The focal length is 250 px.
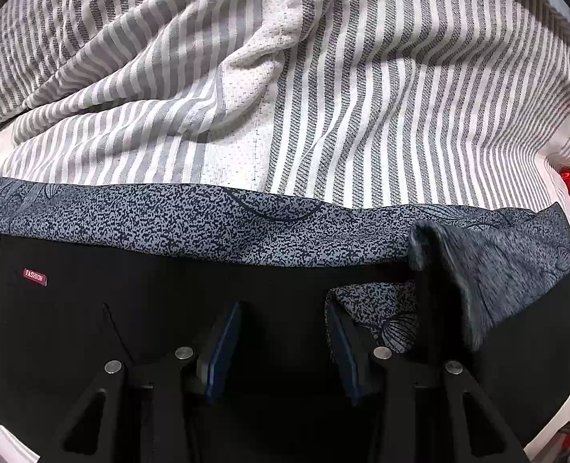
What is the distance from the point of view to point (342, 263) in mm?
125

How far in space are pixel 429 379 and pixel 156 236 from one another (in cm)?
12.1

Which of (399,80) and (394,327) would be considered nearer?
(394,327)

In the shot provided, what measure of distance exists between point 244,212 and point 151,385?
0.281ft

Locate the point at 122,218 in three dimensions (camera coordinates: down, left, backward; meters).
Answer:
(-0.007, 0.074, -0.096)

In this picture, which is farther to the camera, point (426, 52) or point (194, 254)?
point (426, 52)

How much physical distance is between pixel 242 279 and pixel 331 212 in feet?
0.198

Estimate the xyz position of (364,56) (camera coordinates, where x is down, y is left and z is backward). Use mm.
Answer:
(-127, -58, -139)

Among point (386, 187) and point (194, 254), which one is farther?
point (386, 187)

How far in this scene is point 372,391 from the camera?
0.059m

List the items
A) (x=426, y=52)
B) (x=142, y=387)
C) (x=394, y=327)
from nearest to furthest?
1. (x=142, y=387)
2. (x=394, y=327)
3. (x=426, y=52)

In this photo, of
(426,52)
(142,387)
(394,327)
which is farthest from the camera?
(426,52)

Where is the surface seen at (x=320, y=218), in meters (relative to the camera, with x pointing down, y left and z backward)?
(-0.007, -0.019, -0.133)

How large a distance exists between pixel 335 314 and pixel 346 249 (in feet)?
0.122

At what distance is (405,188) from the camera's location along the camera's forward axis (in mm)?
155

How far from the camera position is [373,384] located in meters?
0.062

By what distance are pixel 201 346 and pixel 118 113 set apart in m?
0.181

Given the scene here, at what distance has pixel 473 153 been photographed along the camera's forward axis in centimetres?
17.1

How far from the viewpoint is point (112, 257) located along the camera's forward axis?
105 mm

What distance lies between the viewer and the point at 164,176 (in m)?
0.149

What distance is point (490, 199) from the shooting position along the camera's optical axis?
16.0 centimetres

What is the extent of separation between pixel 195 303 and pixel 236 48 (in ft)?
0.578

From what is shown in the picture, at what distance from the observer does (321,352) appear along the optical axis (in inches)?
4.35
